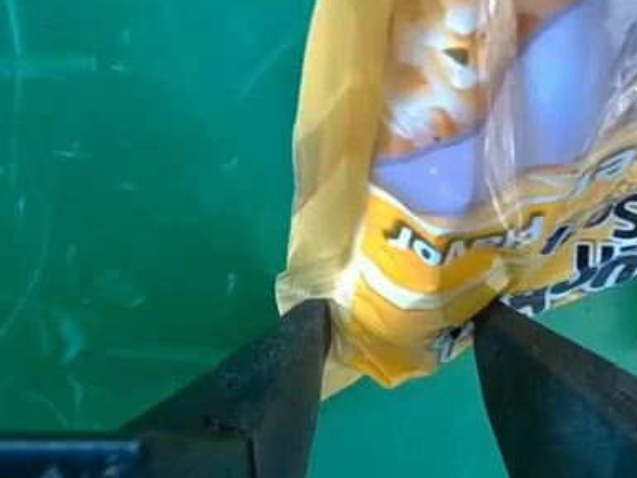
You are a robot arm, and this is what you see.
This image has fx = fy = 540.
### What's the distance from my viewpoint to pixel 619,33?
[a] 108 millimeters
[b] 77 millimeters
[b] 77 millimeters

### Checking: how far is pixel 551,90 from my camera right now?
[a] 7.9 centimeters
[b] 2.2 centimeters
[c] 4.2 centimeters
[a] 7.9 centimeters

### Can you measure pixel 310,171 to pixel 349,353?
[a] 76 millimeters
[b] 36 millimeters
[b] 36 millimeters

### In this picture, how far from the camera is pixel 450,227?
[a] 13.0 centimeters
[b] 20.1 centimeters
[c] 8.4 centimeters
[c] 8.4 centimeters

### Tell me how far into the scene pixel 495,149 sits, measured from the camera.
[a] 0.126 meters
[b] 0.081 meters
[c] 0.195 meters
[b] 0.081 meters

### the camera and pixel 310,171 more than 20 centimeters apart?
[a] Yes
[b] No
[b] No

